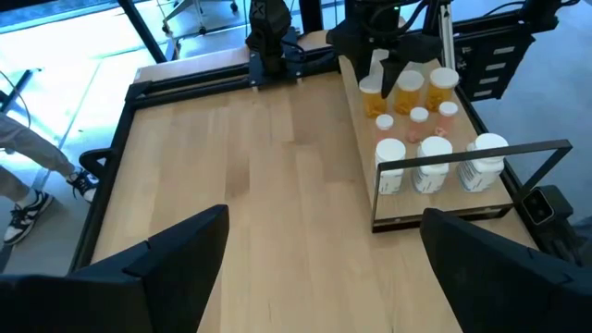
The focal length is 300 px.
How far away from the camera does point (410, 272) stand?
0.435 meters

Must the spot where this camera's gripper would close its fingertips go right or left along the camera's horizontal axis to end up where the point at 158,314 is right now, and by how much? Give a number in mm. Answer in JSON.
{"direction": "left", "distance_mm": 41}

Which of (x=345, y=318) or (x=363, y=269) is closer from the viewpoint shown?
(x=345, y=318)

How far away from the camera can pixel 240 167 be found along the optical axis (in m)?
0.592

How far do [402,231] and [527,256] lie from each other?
425 mm

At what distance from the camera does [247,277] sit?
18.40 inches

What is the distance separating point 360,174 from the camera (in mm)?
543

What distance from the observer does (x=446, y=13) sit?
620 mm

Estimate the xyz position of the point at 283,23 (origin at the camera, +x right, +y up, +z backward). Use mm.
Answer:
(-33, 314, -642)

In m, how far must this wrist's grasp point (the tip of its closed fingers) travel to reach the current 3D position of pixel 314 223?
0.399

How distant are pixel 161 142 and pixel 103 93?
2.060 meters

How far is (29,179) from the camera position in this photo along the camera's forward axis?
185.5 centimetres

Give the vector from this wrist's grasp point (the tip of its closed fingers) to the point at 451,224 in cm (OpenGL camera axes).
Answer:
(3.5, 0.3, 2.2)

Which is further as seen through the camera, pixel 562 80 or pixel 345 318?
pixel 562 80

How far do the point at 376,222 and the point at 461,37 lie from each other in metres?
0.536

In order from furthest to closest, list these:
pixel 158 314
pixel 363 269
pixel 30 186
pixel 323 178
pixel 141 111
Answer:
1. pixel 30 186
2. pixel 141 111
3. pixel 323 178
4. pixel 363 269
5. pixel 158 314

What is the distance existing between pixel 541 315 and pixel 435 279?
41.4cm

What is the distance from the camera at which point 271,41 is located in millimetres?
640

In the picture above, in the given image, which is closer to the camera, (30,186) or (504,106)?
(504,106)

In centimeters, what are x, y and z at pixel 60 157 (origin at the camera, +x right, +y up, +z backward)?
(-127.2, 6.2, -158.2)

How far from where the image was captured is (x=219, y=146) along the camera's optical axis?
2.077 ft

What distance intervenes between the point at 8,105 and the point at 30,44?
3.044 feet

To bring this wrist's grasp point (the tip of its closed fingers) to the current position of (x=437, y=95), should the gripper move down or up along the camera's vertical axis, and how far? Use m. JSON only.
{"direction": "up", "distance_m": 0.143}

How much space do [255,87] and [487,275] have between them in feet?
2.283

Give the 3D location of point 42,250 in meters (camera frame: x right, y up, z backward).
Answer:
(-1.351, -0.426, -1.560)

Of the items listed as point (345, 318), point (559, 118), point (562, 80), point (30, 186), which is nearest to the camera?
point (345, 318)

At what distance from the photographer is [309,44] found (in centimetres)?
78.4
